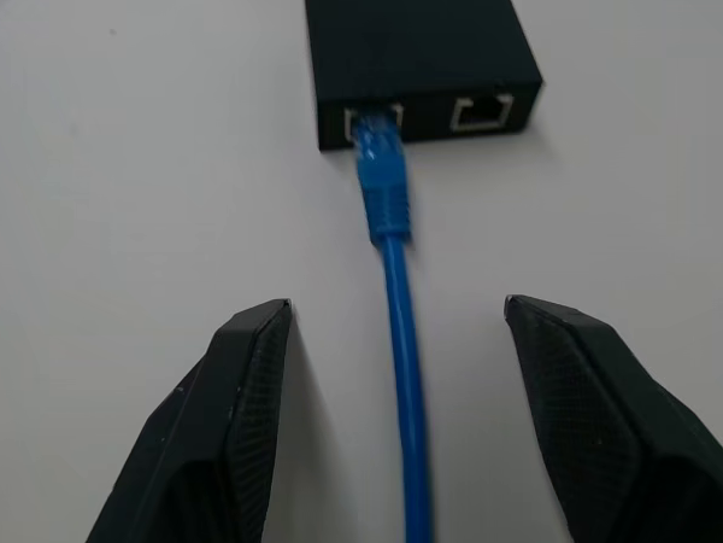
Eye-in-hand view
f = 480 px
How far from the camera would you say point x=413, y=170 is in m? Reply in plain English.
Relative to the camera, point x=413, y=170 sits at a depth of 0.123 metres.
Range to point x=495, y=147 in m? Reply in plain English.
The camera sees point x=495, y=147 at a depth of 0.126 metres.
How far is point x=394, y=120 from where the picture was taken in m? Reply in plain English.
The distance between the lens and point x=394, y=120 is 0.116 metres.
What's the z-distance of point x=438, y=368 from the camera in m? Reply in plain English.
Point x=438, y=368 lies at roughly 0.099 metres from the camera.
Tell me how far into the scene point x=381, y=310 sits, measured from the camera. [m] Reply in plain English.
Measured from the camera, point x=381, y=310 is 0.105 metres away.
I'm trying to figure out if point x=546, y=170 or point x=391, y=327 is closer to the camera. Which? Reply in plain English.
In the comparison between point x=546, y=170 and point x=391, y=327, the closer to the camera is point x=391, y=327.
dist point x=394, y=120 to point x=495, y=147 in m? Reply in plain English.
The distance separating point x=394, y=120 and point x=495, y=147 is roughly 0.030 metres.
